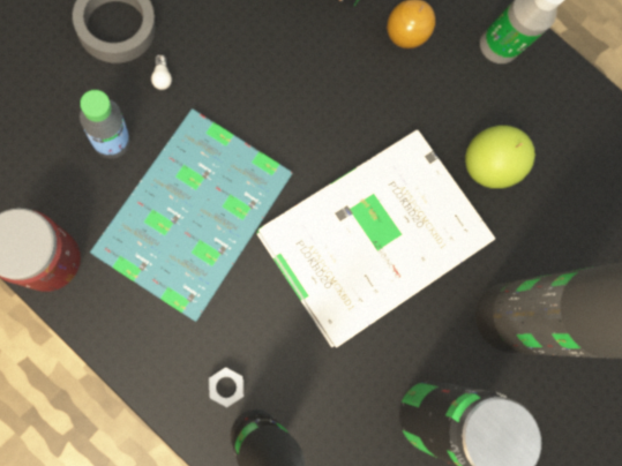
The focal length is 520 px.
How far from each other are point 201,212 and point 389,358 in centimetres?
29.2

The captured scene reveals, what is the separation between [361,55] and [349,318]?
1.174 feet

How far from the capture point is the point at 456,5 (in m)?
0.777

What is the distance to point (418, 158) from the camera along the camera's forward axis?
692mm

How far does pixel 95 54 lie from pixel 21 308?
778 millimetres

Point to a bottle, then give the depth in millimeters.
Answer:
[270,460], 424 millimeters

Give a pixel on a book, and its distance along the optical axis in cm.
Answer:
(192, 215), 62.1 cm

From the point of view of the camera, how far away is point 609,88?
799 mm

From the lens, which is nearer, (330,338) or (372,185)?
(330,338)

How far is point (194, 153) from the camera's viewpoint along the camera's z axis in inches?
25.07

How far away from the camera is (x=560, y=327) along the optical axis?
54.4cm

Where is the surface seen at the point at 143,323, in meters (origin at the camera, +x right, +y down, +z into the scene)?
(-0.200, 0.109, 0.598)

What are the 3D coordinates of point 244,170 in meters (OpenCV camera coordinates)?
(-0.084, -0.078, 0.646)

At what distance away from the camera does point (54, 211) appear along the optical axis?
601 mm

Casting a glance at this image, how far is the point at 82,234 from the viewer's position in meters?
0.603

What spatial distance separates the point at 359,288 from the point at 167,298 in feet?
0.758

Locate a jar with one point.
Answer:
[472,430]

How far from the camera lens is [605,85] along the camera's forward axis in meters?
0.799
